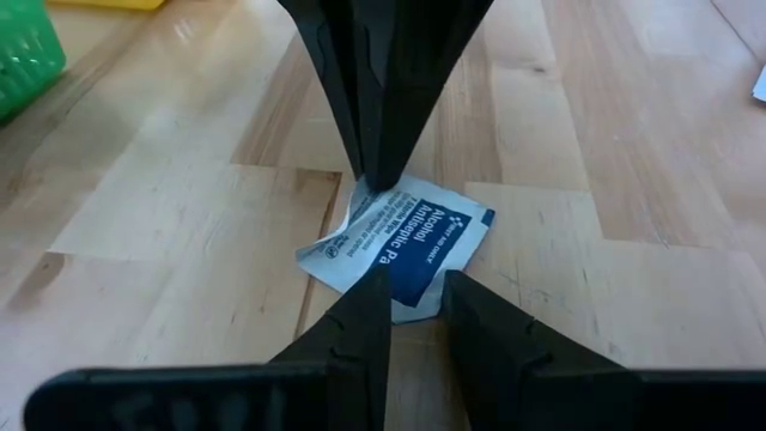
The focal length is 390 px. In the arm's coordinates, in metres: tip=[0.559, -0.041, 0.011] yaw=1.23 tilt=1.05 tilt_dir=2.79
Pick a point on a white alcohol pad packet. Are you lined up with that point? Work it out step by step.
White alcohol pad packet: at (401, 234)
Going straight down, the gripper lands at: (422, 286)
Error right in the picture ≈ -0.006 m
Error up in the picture ≈ 0.010 m
Picture right, in the arm's axes = (cos(yaw), sin(yaw)) = (cos(1.23), sin(1.23)) = (0.334, 0.942)
Picture up, in the arm's axes = (-sin(yaw), cos(yaw)) = (-0.942, 0.334)
Move = error right × picture right + error up × picture up = -0.006 × (0.334, 0.942) + 0.010 × (-0.942, 0.334) = (-0.011, -0.002) m
Target = tip + move = (0.559, -0.041) + (-0.011, -0.002) = (0.548, -0.043) m
Distance to move = √((-0.011)² + (-0.002)²) = 0.011 m
Lined up (within 0.02 m)? 0.011 < 0.02, so yes
